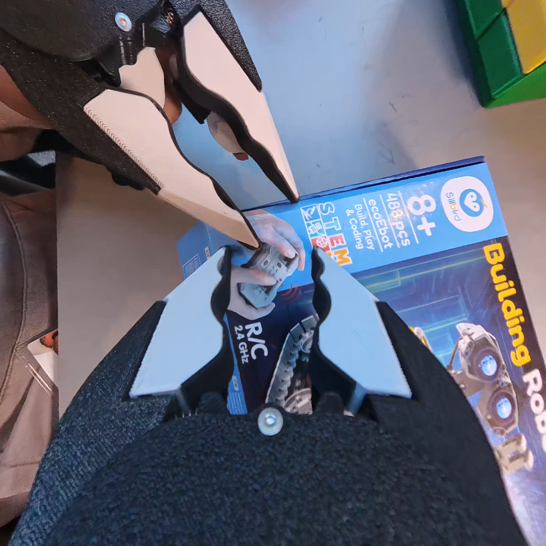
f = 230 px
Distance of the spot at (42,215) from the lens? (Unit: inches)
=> 10 inches
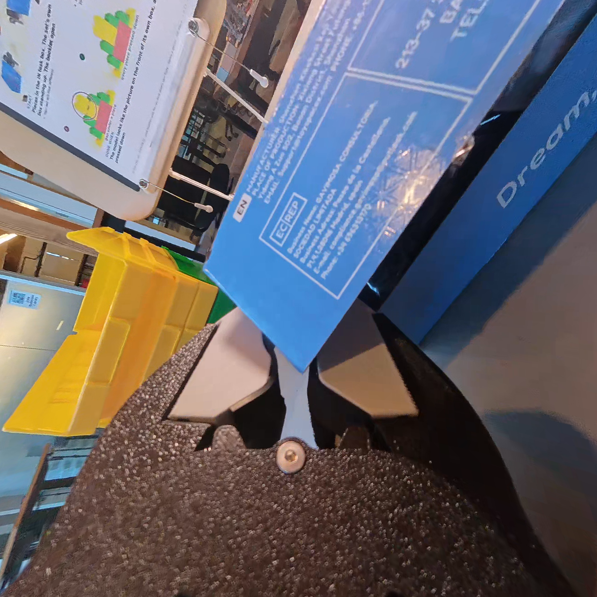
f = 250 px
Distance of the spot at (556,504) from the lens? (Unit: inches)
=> 4 inches
